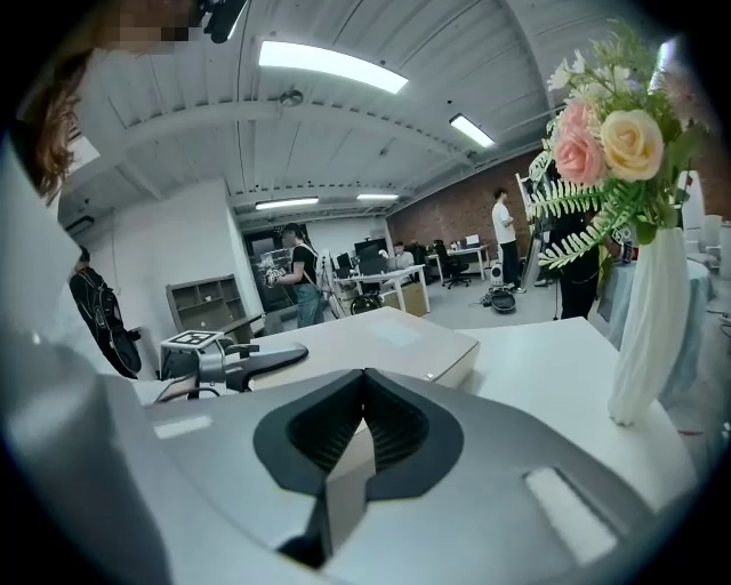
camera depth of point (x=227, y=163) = 168cm
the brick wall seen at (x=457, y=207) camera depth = 384cm
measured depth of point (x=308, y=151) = 212cm
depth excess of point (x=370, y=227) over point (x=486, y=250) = 149cm
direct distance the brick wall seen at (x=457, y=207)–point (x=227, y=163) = 472cm
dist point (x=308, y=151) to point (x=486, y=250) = 402cm
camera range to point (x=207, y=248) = 182cm
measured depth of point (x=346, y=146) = 226cm
